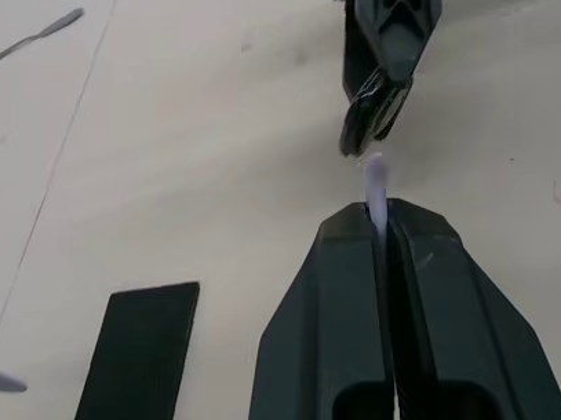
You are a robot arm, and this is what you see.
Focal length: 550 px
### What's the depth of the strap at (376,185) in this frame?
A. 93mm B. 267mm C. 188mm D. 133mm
A

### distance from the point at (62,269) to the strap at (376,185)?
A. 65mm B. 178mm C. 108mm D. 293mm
D

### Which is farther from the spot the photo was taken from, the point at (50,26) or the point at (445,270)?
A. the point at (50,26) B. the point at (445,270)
A

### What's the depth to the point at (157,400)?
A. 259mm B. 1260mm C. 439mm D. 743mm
A

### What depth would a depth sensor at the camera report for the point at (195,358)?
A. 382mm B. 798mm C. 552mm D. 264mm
D

